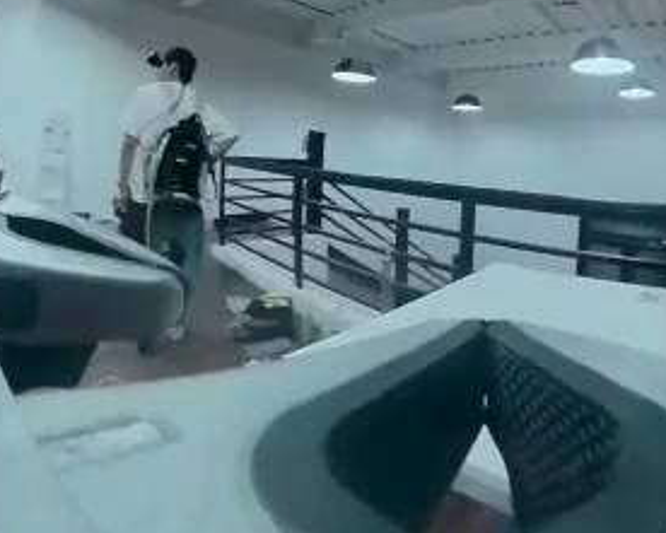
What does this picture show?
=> A person wearing a backpack stands beside a dark railing in a white-walled room with hanging lamps, seen past large pale gripper parts in the foreground.
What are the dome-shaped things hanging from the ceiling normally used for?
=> Lighting the room
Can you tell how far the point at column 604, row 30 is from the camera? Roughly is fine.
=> ~3.2 m
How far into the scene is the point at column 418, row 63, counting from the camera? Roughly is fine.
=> ~5.4 m
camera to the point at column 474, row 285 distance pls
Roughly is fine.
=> ~1.1 m
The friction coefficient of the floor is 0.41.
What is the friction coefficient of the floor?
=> The floor's friction coefficient is 0.41.
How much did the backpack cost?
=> Can't tell from the photo
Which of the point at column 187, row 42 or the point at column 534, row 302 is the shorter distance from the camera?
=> The point at column 534, row 302
